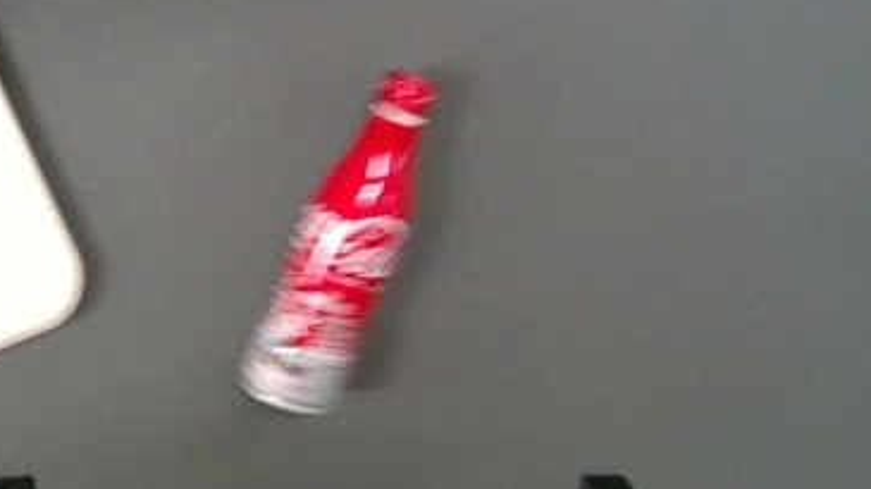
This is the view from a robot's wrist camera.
the bottle near (340, 251) actual length: 18.9cm
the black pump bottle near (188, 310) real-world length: not in frame
